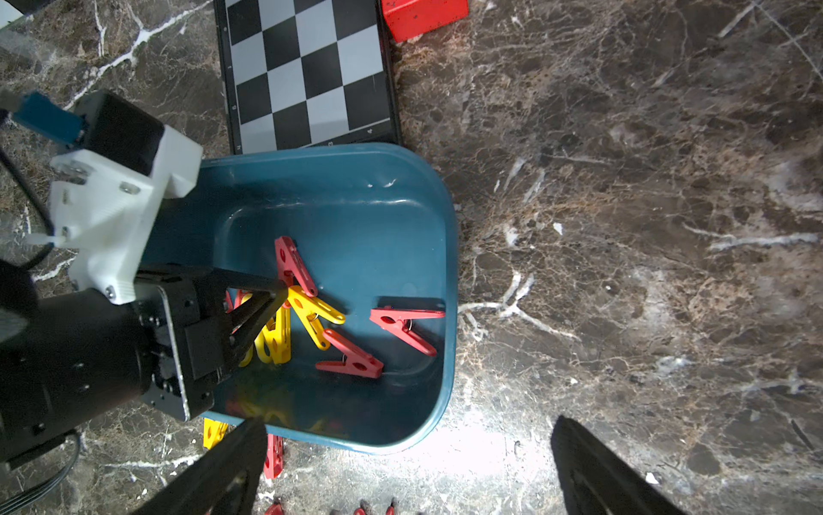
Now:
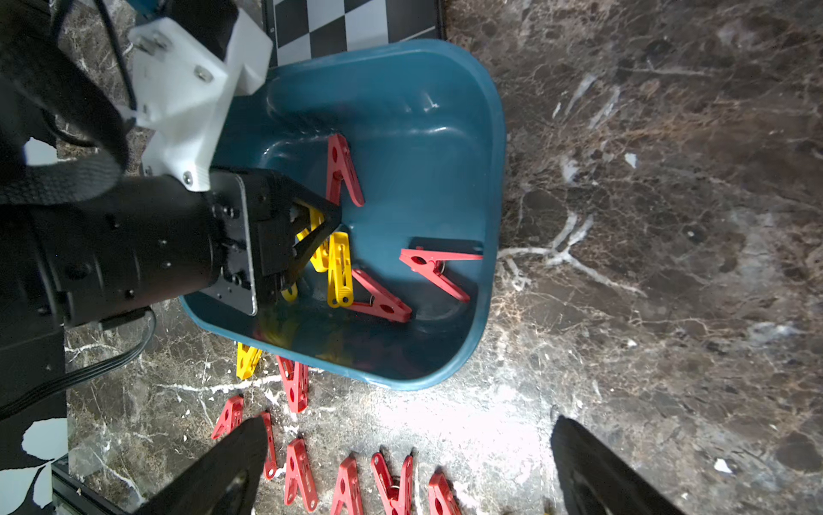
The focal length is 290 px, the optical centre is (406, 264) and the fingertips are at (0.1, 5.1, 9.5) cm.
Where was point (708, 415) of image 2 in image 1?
[636, 437]
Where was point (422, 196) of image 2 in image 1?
[387, 258]
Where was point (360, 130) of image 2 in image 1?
[326, 198]
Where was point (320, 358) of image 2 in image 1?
[295, 429]
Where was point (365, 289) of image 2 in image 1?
[337, 349]
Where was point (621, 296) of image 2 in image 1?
[561, 341]
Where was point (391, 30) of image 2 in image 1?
[350, 116]
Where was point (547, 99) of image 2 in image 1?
[488, 176]
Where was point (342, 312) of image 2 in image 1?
[315, 373]
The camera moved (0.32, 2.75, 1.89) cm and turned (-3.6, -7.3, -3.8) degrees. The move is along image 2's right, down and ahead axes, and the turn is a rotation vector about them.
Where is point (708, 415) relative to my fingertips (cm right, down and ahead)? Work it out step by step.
Match in image 1: (636, 437)
Lens distortion: small, but non-square pixels can throw off triangulation
Estimated depth ≈ 15.2 cm
Right of the camera ≈ 15.9 cm
Down from the camera ≈ 7.4 cm
From the fingertips = (right, down, depth) - fingertips = (15.9, 7.4, 15.2) - (0.1, 5.1, 9.5) = (15.8, 2.3, 5.7) cm
Would closing now pinch that exact spot? no
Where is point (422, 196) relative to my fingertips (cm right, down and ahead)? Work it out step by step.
Match in image 1: (387, 258)
Lens distortion: small, but non-square pixels can throw off triangulation
Estimated depth ≈ 20.9 cm
Right of the camera ≈ 1.2 cm
Down from the camera ≈ -4.6 cm
From the fingertips = (right, down, depth) - fingertips = (1.2, -4.6, 20.9) - (0.1, 5.1, 9.5) = (1.1, -9.7, 11.4) cm
Would closing now pinch that exact spot? no
